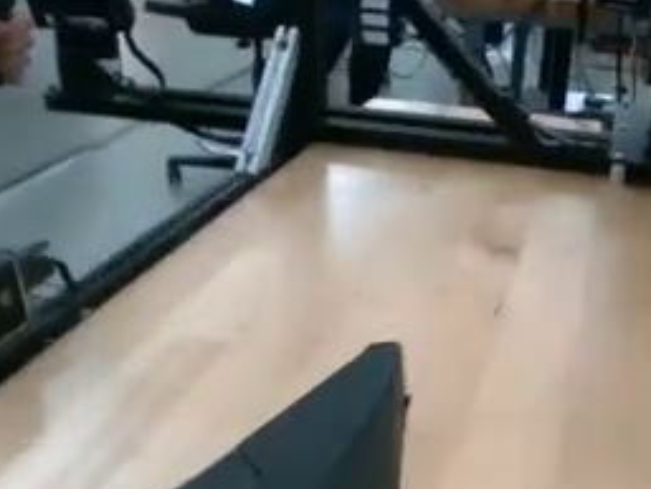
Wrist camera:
Question: If you measured straight from the point at (x=87, y=153) to the point at (x=411, y=150) with a ruler, what would you get? Roughly is fine.
Answer: about 315 centimetres

Question: Need depth of the point at (x=328, y=51) from the camera. Roughly is fine.
Answer: about 84 centimetres

Question: For the point at (x=196, y=277) and the point at (x=244, y=110), which is farther from the camera?
Answer: the point at (x=244, y=110)

Question: What depth would a depth sensor at the camera report for the point at (x=325, y=122)? Roughly is fine.
Answer: about 84 centimetres

Question: Checking: how far is the point at (x=411, y=150) from my camera right now? Roughly is fine.
Answer: about 81 centimetres

Question: What's the camera depth reading for the point at (x=87, y=153)? Roughly is fine.
Answer: about 375 centimetres

Question: What is the distance between the camera and the point at (x=191, y=330)? Roughly is fine.
Answer: about 50 centimetres

